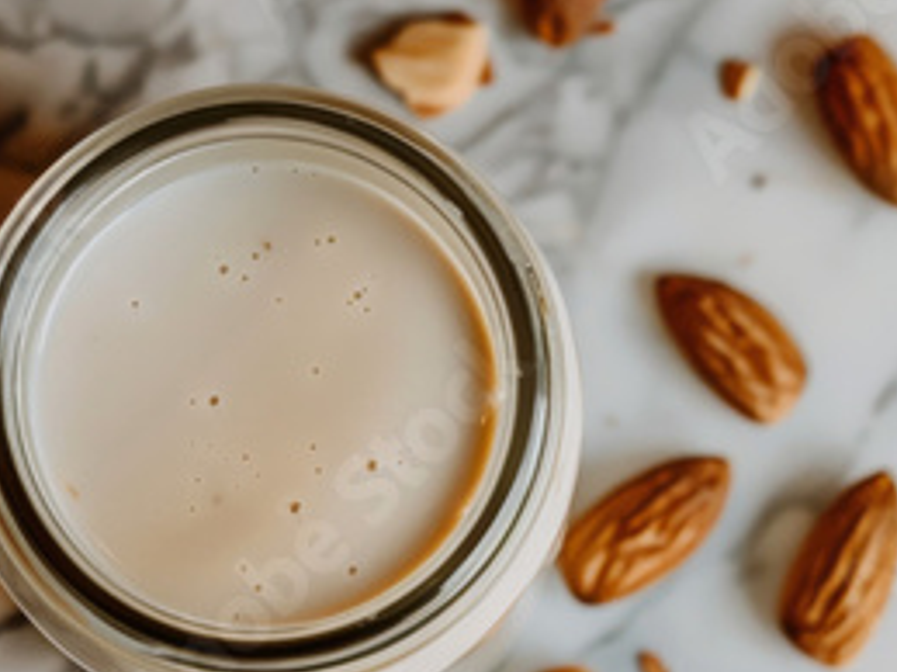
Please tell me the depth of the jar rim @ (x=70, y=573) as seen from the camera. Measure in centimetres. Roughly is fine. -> 35 centimetres
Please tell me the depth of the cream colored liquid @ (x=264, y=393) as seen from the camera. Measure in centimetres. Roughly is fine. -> 36 centimetres
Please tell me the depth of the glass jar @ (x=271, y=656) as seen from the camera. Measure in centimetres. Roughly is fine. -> 35 centimetres
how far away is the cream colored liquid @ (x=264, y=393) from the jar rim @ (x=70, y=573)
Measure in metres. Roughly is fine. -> 0.03 metres
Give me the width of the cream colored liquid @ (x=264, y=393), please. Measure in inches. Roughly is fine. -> 2 inches
